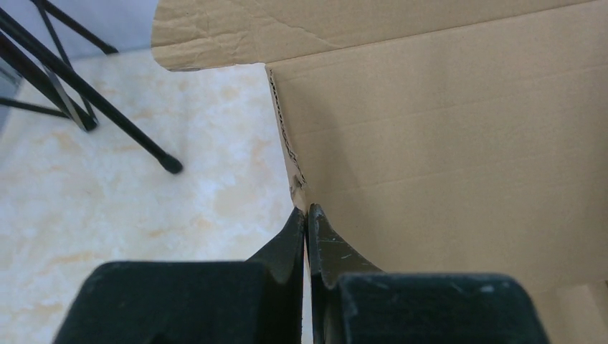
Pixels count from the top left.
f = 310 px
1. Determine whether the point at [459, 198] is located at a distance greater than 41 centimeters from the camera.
No
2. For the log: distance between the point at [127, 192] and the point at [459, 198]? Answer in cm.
36.8 centimeters
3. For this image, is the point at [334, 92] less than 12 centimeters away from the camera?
No
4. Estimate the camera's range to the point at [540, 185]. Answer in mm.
210 millimeters
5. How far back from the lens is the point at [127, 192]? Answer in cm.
37.9 centimeters
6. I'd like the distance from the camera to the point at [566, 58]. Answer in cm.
19.4 centimeters
